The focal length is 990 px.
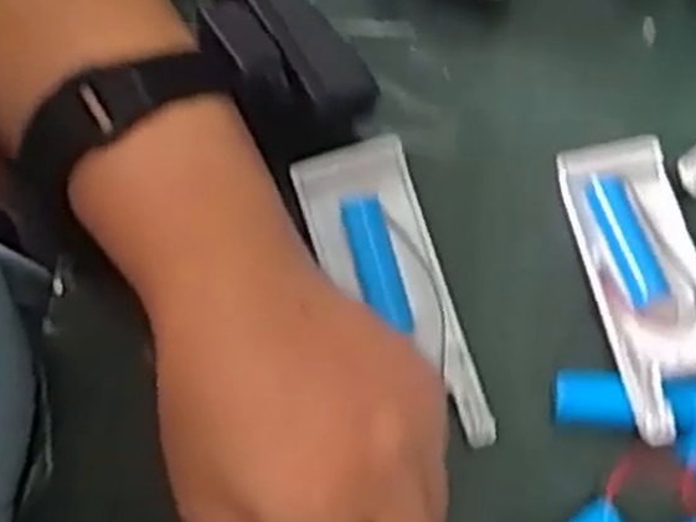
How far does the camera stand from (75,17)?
0.355 metres

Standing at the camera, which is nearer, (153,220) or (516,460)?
(153,220)

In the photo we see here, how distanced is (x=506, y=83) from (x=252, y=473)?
185mm

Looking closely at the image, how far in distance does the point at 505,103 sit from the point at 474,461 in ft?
0.452

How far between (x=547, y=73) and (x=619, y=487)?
16.1cm

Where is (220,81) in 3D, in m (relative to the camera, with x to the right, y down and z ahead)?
(-0.040, -0.058, 0.322)

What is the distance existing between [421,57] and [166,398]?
167mm

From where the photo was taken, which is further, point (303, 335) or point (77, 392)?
point (77, 392)

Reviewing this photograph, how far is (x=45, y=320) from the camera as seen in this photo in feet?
1.166

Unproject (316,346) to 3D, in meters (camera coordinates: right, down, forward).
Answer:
(-0.009, 0.025, 0.292)

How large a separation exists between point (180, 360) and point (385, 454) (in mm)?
66

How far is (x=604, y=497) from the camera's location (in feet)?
1.053

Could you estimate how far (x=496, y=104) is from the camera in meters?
0.379

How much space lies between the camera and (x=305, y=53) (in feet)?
1.080

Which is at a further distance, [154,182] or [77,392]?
[77,392]

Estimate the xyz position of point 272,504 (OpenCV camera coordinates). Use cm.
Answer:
(-2.0, 6.7, 27.8)

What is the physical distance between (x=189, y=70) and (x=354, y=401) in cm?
12.1

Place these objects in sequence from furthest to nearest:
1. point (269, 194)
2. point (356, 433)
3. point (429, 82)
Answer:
point (429, 82) > point (269, 194) > point (356, 433)

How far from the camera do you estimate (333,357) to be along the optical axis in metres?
0.290

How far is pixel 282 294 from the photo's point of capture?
0.300 metres

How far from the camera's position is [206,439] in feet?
0.942

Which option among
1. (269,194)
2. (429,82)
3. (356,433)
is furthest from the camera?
(429,82)

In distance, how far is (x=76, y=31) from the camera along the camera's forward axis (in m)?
0.355
